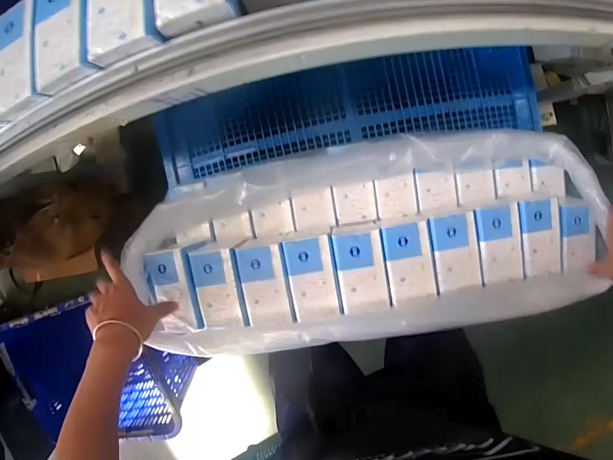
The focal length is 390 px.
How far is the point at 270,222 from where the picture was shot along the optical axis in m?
0.60

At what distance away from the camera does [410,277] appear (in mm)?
506

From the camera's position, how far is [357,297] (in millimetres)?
516

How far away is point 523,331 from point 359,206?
130.1cm

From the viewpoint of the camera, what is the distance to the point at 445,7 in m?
0.33

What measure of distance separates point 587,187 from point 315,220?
1.363 feet

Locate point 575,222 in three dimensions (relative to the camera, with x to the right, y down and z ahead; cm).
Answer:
(38.8, -1.7, 47.0)

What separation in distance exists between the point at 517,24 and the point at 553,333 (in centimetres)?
153.3

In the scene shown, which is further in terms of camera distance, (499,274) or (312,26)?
(499,274)

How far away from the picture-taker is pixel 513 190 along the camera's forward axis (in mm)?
561

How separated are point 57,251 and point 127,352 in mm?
692

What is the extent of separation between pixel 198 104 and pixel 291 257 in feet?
1.39

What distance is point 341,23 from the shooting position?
351 mm

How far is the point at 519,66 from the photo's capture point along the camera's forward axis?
68.1 centimetres

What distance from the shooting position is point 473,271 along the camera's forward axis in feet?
1.63

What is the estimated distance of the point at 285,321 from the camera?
0.52 m

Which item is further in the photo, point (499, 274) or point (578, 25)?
point (499, 274)

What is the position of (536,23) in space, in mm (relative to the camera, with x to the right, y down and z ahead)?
(242, -240, 335)

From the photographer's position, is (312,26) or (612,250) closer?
(312,26)

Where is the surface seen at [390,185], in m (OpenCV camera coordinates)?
(0.126, -0.068, 0.581)

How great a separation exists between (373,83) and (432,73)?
122 mm
